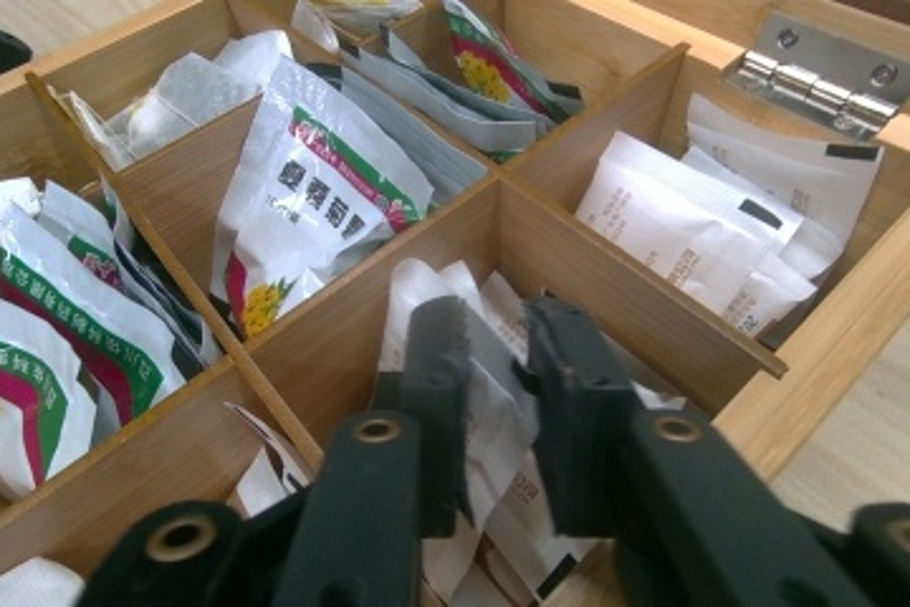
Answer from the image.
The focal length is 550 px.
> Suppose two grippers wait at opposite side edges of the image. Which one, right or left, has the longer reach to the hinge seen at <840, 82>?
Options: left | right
left
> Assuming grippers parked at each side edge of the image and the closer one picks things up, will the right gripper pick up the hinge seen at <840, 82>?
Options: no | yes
yes
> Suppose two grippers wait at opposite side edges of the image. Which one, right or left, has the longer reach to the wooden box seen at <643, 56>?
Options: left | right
left
